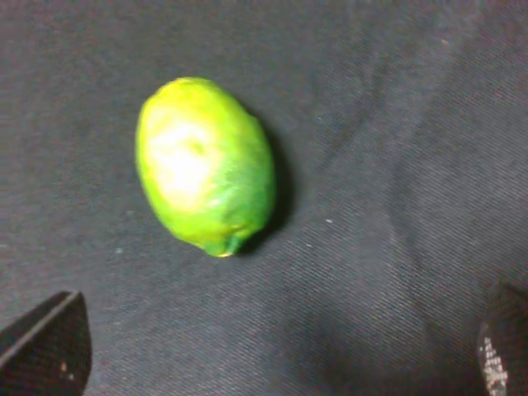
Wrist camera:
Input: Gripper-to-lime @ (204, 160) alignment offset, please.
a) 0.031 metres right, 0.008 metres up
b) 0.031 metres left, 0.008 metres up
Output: b) 0.031 metres left, 0.008 metres up
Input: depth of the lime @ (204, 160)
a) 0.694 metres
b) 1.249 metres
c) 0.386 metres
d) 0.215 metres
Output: d) 0.215 metres
